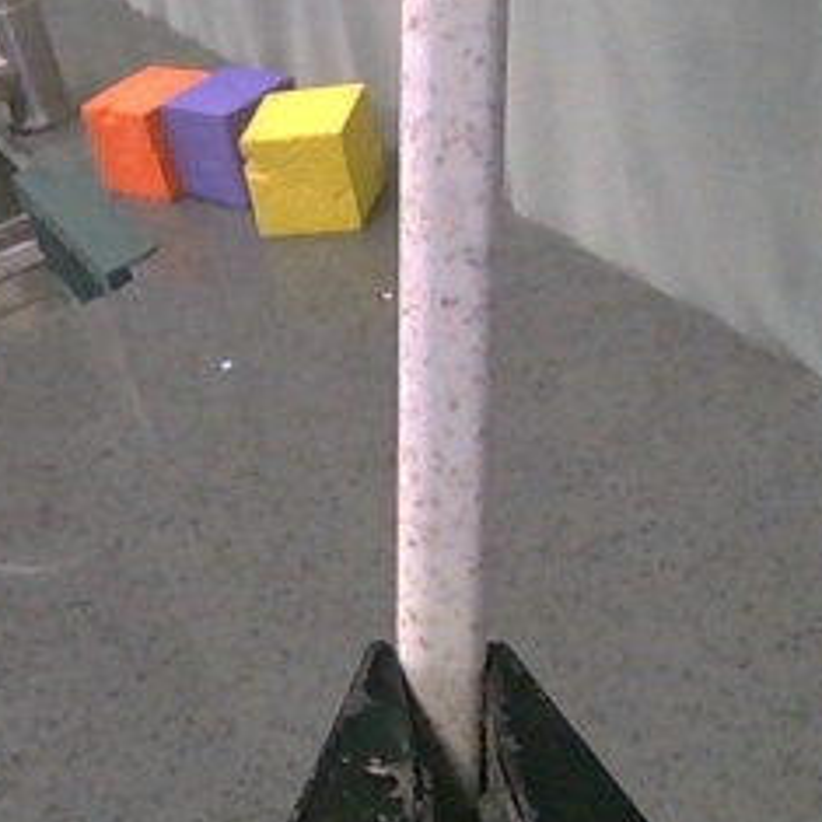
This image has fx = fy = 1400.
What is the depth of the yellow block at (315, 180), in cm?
77.8
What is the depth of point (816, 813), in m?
0.391
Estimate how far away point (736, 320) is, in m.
0.599
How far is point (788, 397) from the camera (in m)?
0.555
